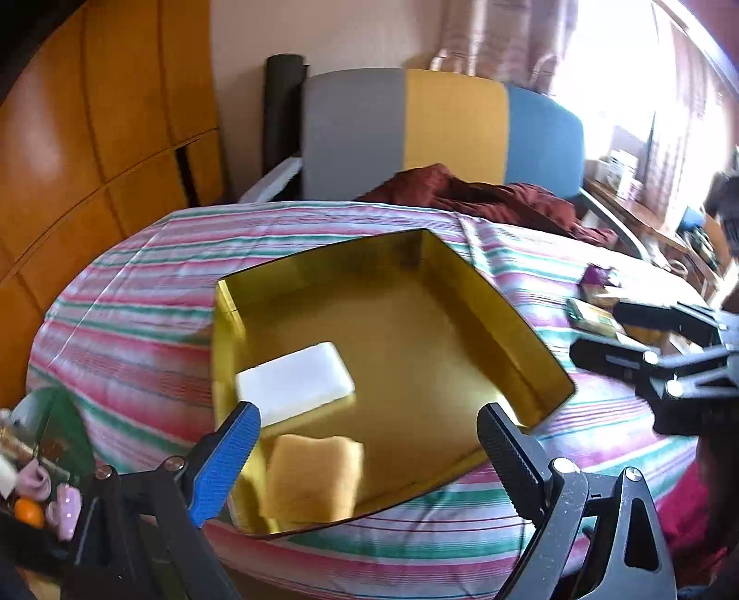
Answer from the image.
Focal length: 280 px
What's the distance to the surface at column 354, row 479 from the camera position in mm? Digits only.
Answer: 175
Locate the striped bed and estimate the distance from the camera (mm).
Answer: column 139, row 286, 383 mm
Assess if the surface at column 183, row 309 is at a larger distance from the camera than the white bar.
Answer: yes
